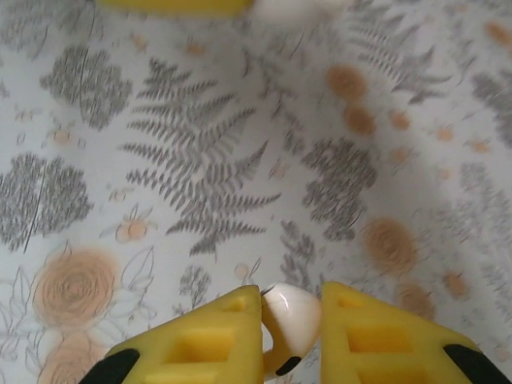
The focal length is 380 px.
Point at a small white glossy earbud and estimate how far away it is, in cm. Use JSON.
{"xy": [292, 310], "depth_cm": 8.3}
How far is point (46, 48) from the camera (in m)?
0.27
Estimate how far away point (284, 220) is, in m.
0.25
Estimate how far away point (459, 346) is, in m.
0.06
